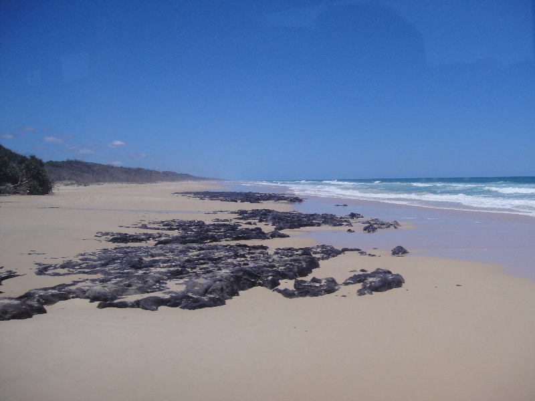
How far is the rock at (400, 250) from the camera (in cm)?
808.6
